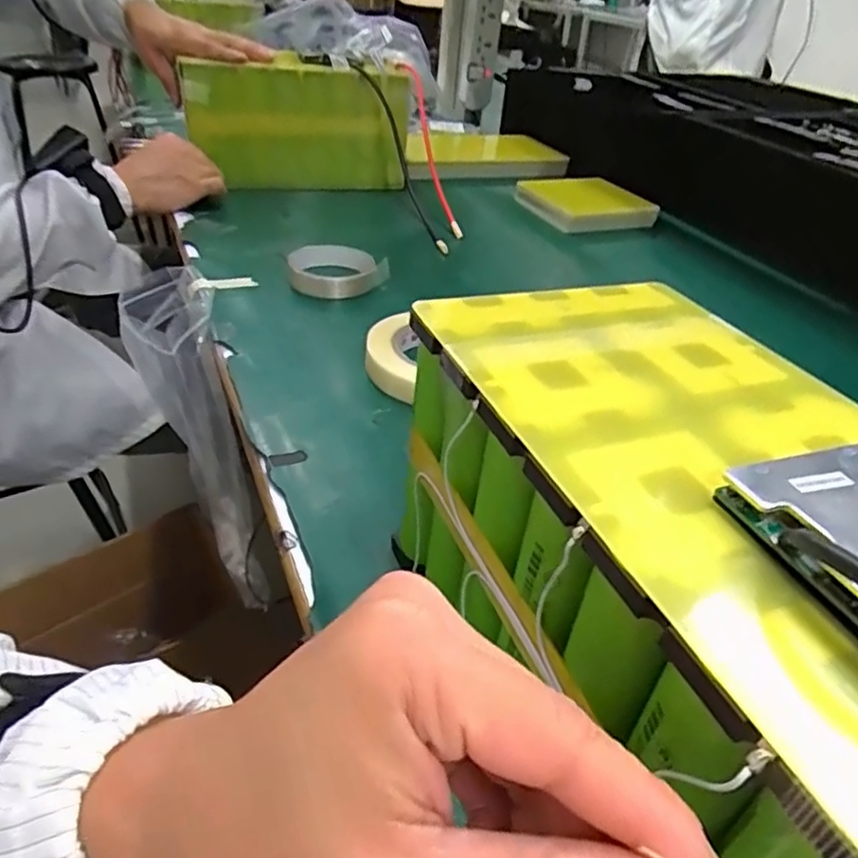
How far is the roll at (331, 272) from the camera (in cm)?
66.0
